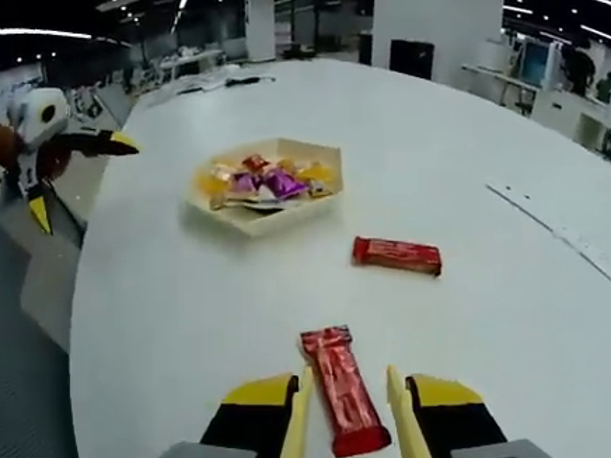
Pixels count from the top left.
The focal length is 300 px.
For point (292,327) and point (381,264), whose distance to the camera is larger?
(A) point (381,264)
(B) point (292,327)
=> A
Please determine whether point (202,350) is closer to the camera than point (175,48).
(A) Yes
(B) No
=> A
For point (140,282) and point (527,97), which is farther from the camera?
(A) point (527,97)
(B) point (140,282)
=> A
What distance is point (485,230) from the camera at?
(A) 305 millimetres
(B) 455 millimetres
=> A
